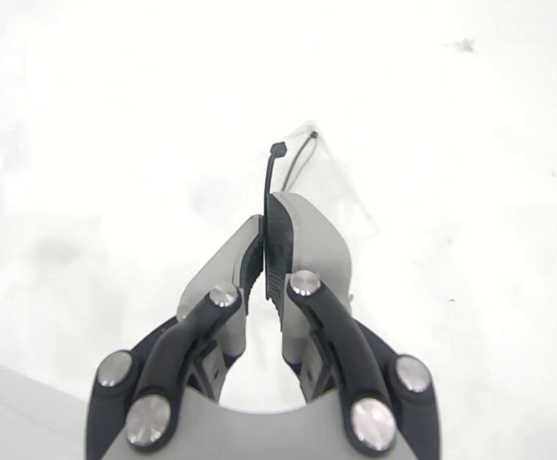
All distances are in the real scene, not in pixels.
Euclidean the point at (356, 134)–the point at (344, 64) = 0.055 m.
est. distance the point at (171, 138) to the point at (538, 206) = 0.297 m.
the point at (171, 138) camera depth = 0.269 m.
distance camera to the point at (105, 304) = 0.322 m.
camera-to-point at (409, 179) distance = 0.231 m.
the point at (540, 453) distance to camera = 0.246 m.
